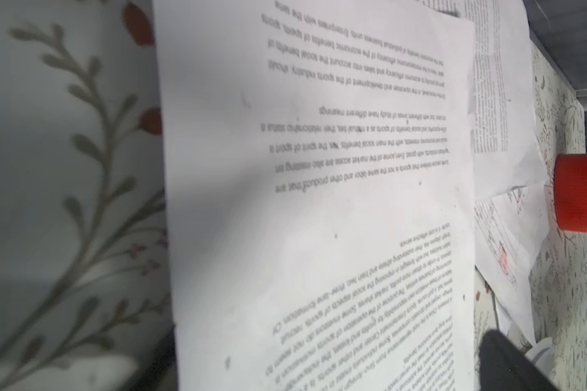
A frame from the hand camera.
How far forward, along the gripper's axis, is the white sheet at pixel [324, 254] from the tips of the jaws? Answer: It's 4cm.
